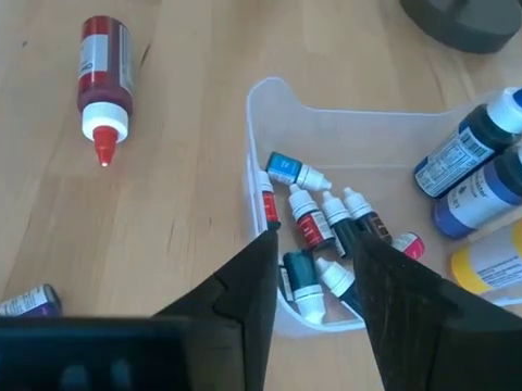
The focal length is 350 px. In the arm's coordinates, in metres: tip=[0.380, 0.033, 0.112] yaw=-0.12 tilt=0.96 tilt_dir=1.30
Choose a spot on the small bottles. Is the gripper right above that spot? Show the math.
Small bottles: pixel (321, 223)
Spot straight below the gripper: (258, 337)
Error right in the image ≈ 0.036 m
Error up in the image ≈ 0.069 m
Image right, in the arm's axes = (cos(yaw), sin(yaw)) = (cos(-0.12), sin(-0.12)) = (0.993, -0.120)
Image up, in the arm's axes = (-sin(yaw), cos(yaw)) = (0.120, 0.993)
Move = error right · image right + error up · image up = 0.036 · (0.993, -0.120) + 0.069 · (0.120, 0.993) = (0.044, 0.064) m
Goal = tip + move = (0.380, 0.033) + (0.044, 0.064) = (0.424, 0.097) m
Length of the move = √(0.044² + 0.064²) = 0.078 m
Lined up (within 0.02 m)? 0.078 ≥ 0.02, so no
